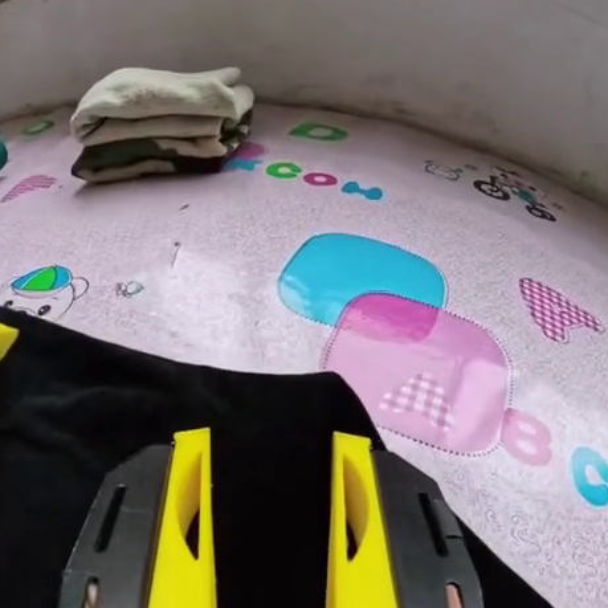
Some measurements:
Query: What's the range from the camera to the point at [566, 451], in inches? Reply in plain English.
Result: From the lens, the point at [566, 451] is about 9.8 inches away.
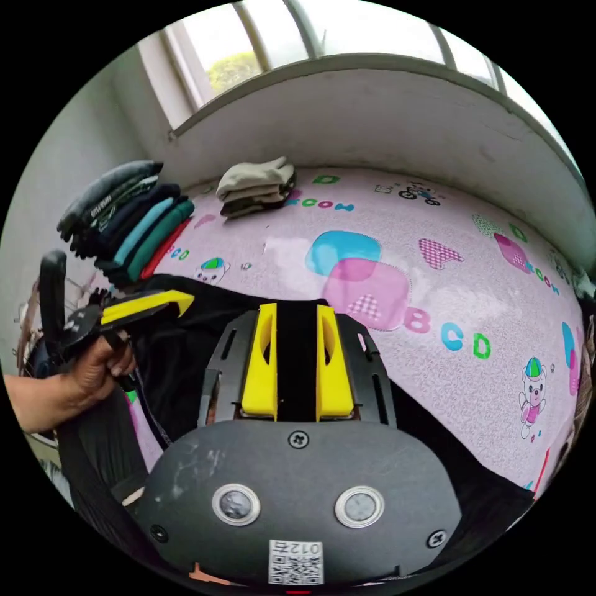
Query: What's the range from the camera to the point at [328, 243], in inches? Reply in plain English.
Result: From the lens, the point at [328, 243] is about 15.2 inches away.
